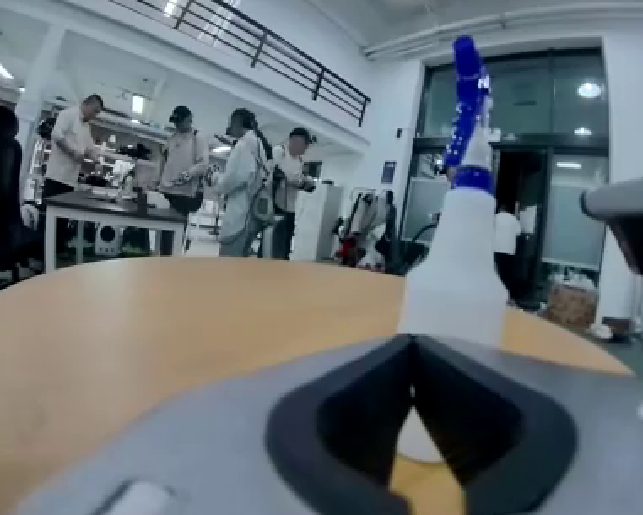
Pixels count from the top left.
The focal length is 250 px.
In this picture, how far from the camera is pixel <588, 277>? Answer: Along the camera's viewing axis, pixel <588, 277> is 2.03 m out.
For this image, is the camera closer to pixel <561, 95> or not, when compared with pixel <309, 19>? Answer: yes
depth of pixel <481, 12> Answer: Pixel <481, 12> appears at a camera distance of 2.08 m.
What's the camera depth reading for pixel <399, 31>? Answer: In this image, the depth of pixel <399, 31> is roughly 3.12 m.
